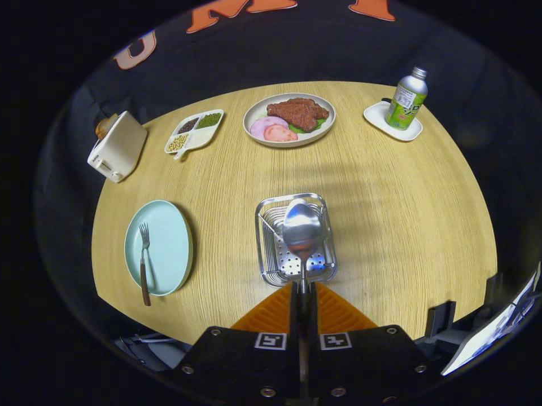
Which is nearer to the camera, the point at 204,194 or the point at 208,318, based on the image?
the point at 208,318

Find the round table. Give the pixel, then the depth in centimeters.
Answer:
(401, 225), 24.2 centimeters

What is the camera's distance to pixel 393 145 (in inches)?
12.16

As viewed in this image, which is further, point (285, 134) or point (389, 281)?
point (285, 134)

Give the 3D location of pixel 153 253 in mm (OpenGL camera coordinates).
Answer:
(-253, -114, -319)

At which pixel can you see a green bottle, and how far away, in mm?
(406, 99), 235 mm

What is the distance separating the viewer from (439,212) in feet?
0.76

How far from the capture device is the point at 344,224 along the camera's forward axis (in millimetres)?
268

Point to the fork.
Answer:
[144, 259]

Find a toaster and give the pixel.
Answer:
[117,148]

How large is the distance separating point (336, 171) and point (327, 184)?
1.36 inches

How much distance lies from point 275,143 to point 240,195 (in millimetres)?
129

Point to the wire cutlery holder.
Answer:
(265, 248)

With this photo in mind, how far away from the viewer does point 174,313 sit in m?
0.27

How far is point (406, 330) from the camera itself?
162 millimetres

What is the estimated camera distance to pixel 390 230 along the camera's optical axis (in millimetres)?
245

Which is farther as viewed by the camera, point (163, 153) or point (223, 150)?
point (163, 153)

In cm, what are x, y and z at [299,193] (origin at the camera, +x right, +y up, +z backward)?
(4.7, 1.9, -30.6)

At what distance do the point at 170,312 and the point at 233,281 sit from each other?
0.605 feet

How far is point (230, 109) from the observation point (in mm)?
473

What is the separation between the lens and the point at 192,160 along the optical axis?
1.335 feet

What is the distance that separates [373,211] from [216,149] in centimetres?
36.0

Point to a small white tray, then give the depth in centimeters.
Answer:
(380,123), 33.3 centimeters
